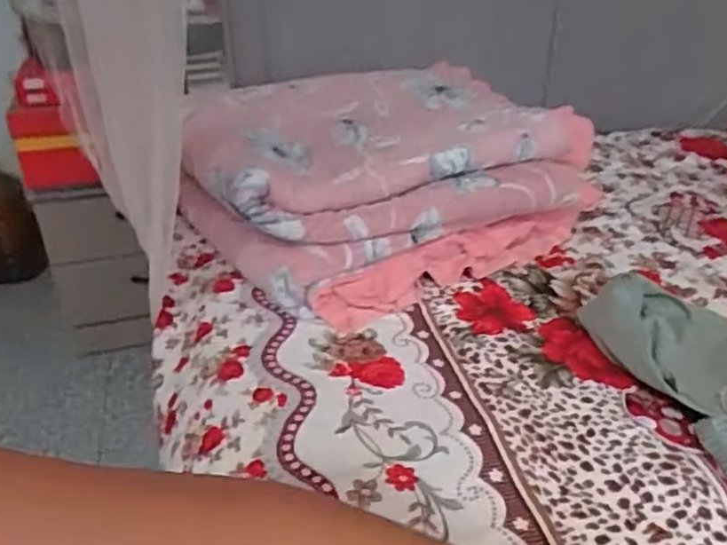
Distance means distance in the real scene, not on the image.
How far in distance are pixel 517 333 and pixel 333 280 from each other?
0.629ft

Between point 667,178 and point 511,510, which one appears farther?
point 667,178

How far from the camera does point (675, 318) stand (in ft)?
2.119

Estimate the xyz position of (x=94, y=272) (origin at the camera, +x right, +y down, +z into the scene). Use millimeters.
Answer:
(-495, -1, 1277)

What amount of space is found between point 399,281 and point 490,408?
185 millimetres

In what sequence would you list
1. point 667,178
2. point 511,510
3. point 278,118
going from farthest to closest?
1. point 667,178
2. point 278,118
3. point 511,510

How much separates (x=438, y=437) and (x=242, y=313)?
0.246 m

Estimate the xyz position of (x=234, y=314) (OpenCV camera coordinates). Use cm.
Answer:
(-12.7, 4.2, 67.8)

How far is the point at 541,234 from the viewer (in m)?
0.795

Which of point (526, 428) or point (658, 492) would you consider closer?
point (658, 492)

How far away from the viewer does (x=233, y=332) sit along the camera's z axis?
0.658 meters

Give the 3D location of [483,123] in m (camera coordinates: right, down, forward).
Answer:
(0.143, -0.177, 0.792)

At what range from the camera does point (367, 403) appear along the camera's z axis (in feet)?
1.872

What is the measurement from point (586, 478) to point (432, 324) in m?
0.231

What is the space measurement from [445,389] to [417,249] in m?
0.180

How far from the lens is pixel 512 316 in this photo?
2.255ft

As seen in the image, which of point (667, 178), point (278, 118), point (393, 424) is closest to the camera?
point (393, 424)

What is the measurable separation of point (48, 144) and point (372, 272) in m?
0.697

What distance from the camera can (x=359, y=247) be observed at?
68.6 centimetres

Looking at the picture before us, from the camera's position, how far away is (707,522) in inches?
18.42

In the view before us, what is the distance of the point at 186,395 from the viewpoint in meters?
0.616

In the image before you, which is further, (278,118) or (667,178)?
(667,178)

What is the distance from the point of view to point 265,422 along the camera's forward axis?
55.3 cm
